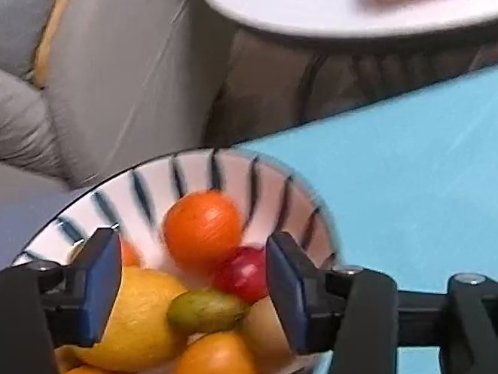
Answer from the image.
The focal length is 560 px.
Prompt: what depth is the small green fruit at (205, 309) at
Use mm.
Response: 204 mm

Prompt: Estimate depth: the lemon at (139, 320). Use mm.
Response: 212 mm

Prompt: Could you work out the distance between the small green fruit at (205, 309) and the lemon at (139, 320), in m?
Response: 0.028 m

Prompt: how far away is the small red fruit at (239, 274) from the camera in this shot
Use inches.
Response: 8.6 in

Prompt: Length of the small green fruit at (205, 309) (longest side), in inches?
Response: 1.2 in

